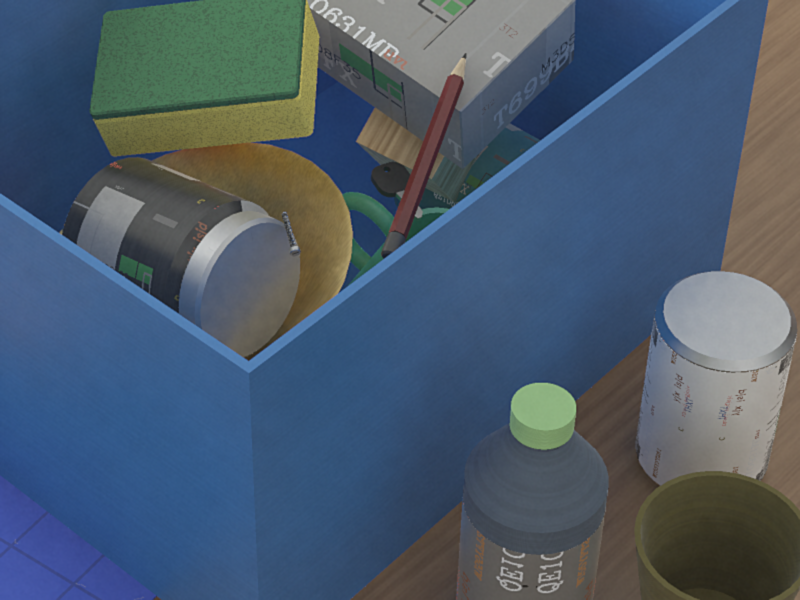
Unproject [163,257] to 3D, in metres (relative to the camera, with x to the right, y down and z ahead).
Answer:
(-0.116, -0.021, 1.015)

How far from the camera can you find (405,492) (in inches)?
41.70

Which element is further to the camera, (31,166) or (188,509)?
(31,166)

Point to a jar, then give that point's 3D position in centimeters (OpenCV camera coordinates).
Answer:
(190,249), at (-10.3, -2.5, 101.3)

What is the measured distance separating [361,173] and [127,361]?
1.270ft

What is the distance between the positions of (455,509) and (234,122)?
0.790 ft

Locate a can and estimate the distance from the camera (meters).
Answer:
[714, 377], 1.053 meters

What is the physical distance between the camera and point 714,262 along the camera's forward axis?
4.061 feet

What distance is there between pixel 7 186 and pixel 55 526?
200 millimetres

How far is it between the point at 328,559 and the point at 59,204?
308mm

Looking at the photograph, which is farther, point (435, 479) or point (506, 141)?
point (506, 141)

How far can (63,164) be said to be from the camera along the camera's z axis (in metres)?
1.195

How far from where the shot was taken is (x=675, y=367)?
1064mm

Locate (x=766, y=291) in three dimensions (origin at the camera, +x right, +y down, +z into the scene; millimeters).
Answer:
(193, -4, 1085)

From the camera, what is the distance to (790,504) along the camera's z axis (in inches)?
40.21

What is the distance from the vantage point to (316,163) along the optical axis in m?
1.315

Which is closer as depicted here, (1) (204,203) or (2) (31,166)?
(1) (204,203)

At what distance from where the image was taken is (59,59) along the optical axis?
1148 millimetres

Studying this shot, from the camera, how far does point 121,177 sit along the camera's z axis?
3.460 ft
